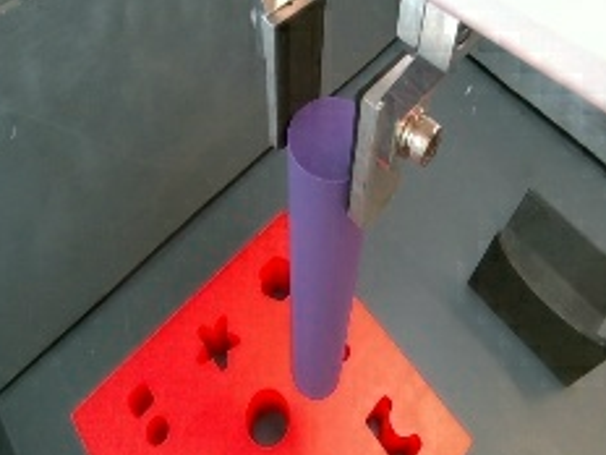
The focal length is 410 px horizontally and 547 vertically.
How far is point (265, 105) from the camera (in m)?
0.485
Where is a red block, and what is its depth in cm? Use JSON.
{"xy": [160, 390], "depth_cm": 33.4}
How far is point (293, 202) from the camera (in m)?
0.165
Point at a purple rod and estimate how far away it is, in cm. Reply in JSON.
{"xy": [325, 247], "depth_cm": 17.1}
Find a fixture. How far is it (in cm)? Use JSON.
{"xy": [555, 278], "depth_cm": 44.0}
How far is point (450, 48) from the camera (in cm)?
10.5
